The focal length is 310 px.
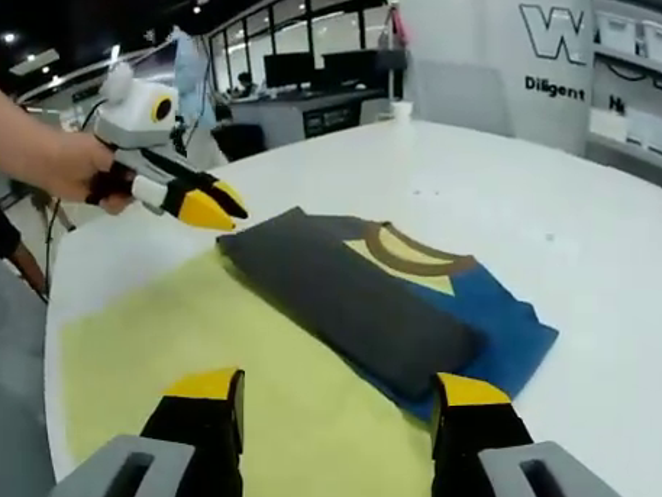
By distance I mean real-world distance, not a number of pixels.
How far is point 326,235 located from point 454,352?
0.739ft

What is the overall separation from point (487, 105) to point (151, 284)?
4.379 feet

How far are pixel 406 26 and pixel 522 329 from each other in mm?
2833

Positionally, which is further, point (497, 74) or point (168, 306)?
point (497, 74)

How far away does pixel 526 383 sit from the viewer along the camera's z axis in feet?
0.60

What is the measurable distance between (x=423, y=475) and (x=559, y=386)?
5.18 inches

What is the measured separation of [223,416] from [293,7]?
5340 mm

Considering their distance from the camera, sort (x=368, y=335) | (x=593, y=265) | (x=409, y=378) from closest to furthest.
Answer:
(x=409, y=378)
(x=368, y=335)
(x=593, y=265)

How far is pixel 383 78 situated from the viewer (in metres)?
2.42

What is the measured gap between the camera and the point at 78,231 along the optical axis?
0.51 m

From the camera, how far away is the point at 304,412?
0.643 ft

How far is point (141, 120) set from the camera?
22.3 cm

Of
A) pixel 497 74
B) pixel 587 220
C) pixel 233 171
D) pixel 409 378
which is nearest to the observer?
pixel 409 378

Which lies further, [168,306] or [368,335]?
[168,306]

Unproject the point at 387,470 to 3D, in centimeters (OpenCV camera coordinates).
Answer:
(3.5, 13.9, 15.3)

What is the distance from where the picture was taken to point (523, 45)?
5.470 ft

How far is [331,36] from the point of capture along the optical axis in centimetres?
358.7

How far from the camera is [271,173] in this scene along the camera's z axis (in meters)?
0.63

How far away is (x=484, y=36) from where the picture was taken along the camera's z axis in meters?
1.82

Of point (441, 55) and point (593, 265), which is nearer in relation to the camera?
point (593, 265)

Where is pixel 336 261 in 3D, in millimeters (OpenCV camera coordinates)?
(7, 15, 343)

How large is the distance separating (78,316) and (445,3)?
9.425ft

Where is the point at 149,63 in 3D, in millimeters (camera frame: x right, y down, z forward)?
(-544, -548, 676)
